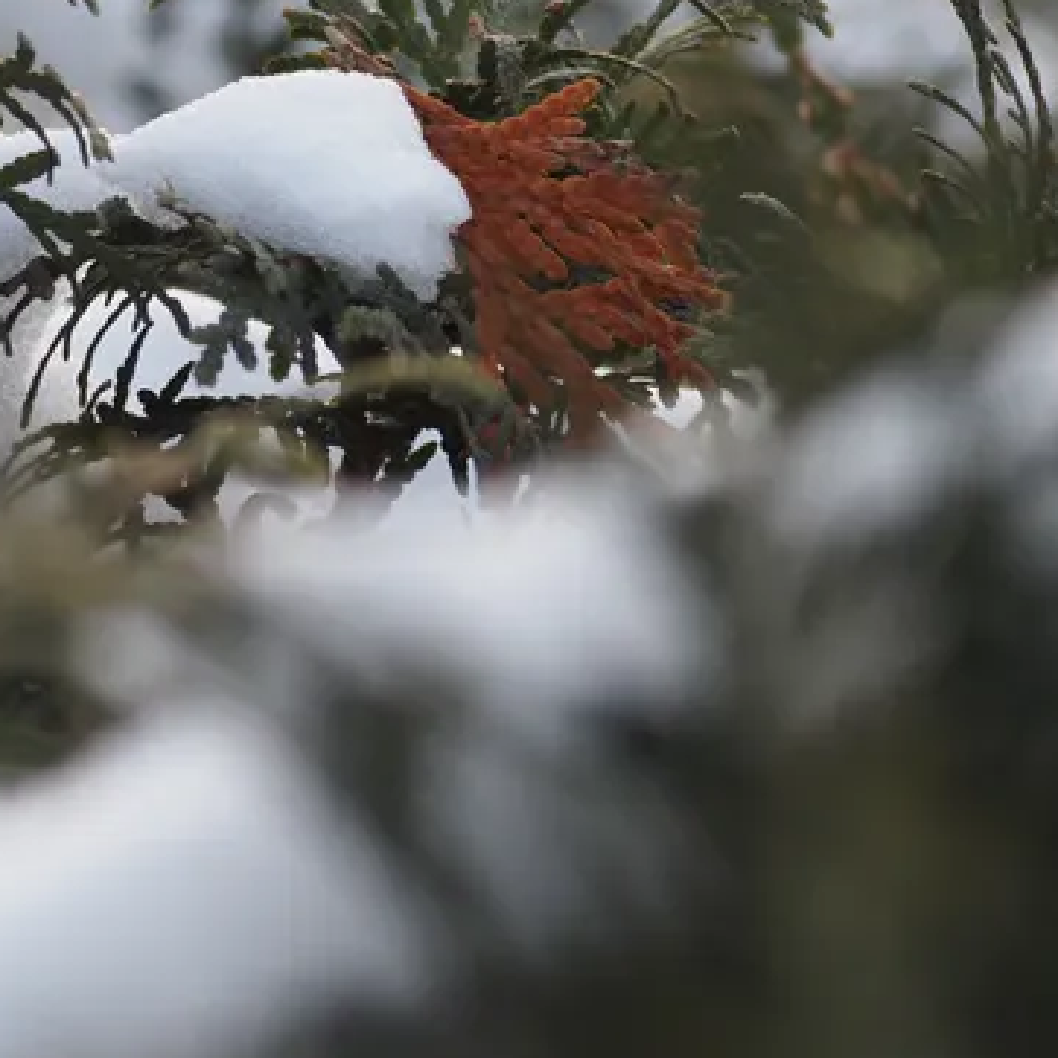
Input: Give me the direct distance from the rust-colored foliage near 572,252 to the snow cap on foliage near 298,173.
Output: 3.3 centimeters
Input: How far does the camera sit from the snow cap on foliage near 298,173?
Output: 46.2 centimeters
